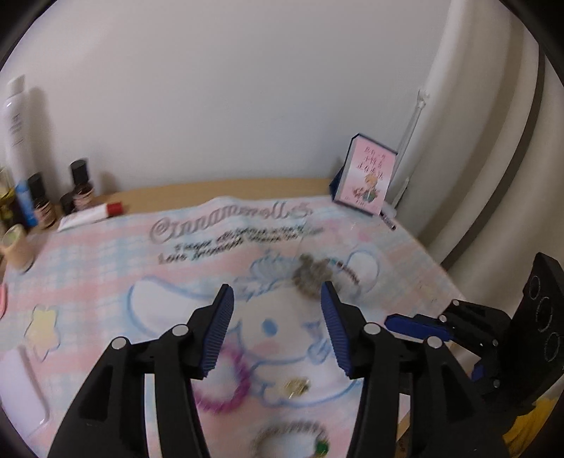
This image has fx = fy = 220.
Given pixel x=172, y=76 and pixel x=327, y=234, return the one closer to the camera. pixel x=172, y=76
Camera distance of pixel x=269, y=65? (Unit: centimeters) 29.0
What distance is pixel x=186, y=104 from the camera at? (Unit: centimeters) 27.6
How far is pixel x=342, y=181 from me, looking through this camera? (Unit: centimeters) 43.4
Camera-wise, pixel x=293, y=162 or pixel x=167, y=229, which is closer? pixel x=167, y=229
how far is pixel x=186, y=104 from pixel x=293, y=162 in real life
(Unit: centimeters) 27.5
If you measured straight from pixel x=327, y=234 to pixel x=269, y=65 with a ruler, what would you get? (Unit: centimeters) 31.9
